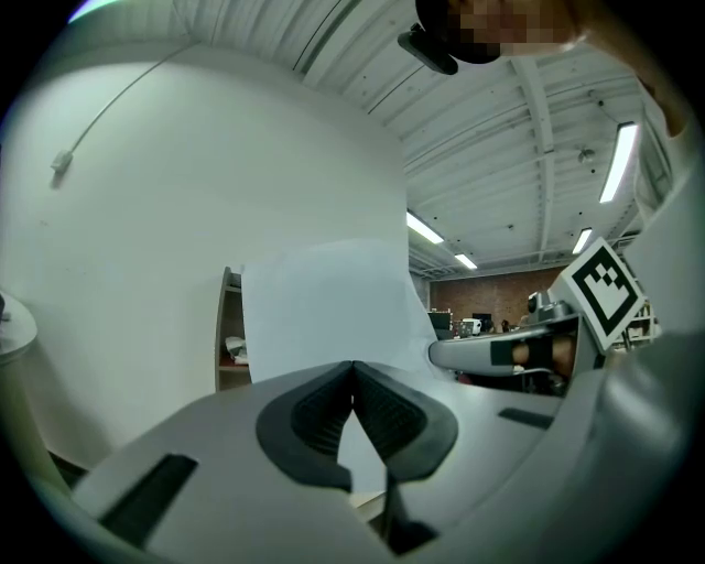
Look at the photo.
1. Please tell me the depth of the spot at pixel column 430, row 291 as seen from the camera. Reply in plain English.
It's 5.13 m away.
2. Would you say the spot at pixel column 271, row 184 is behind the spot at pixel column 483, row 187, depth-wise, from the camera's view? Return a boolean.
False
3. depth from camera for the spot at pixel column 449, row 297
Reply in plain English.
It's 4.89 m away.
4. Of the spot at pixel column 490, row 279 and the spot at pixel column 394, row 154, which lies nearer to the camera? Reply in plain English.
The spot at pixel column 394, row 154, by the look of it.
5. Work out how far the spot at pixel column 400, row 216 is from the camera's viewpoint. Reply in plain English.
Depth: 1.13 m.
6. Using depth, how far is the spot at pixel column 394, row 154 from the spot at pixel column 490, row 279? Reply in plain English.
The distance is about 4.85 m.
7. I'm wondering how far the spot at pixel column 483, row 187 is from the spot at pixel column 449, row 297. Reply in plain English.
That's roughly 3.90 m.
